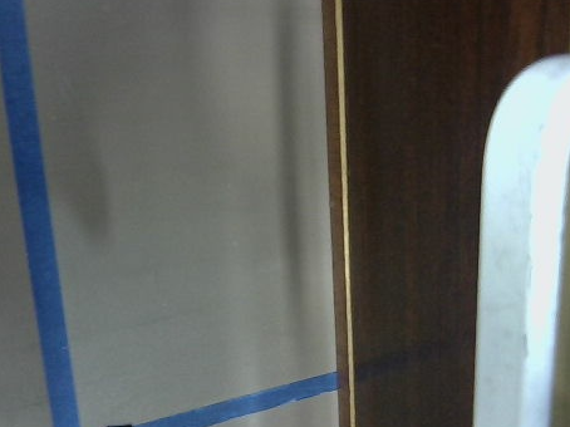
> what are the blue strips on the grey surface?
blue tape
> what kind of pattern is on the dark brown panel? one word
woodgrain
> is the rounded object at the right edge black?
no, it's white
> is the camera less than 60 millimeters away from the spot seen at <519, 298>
nope
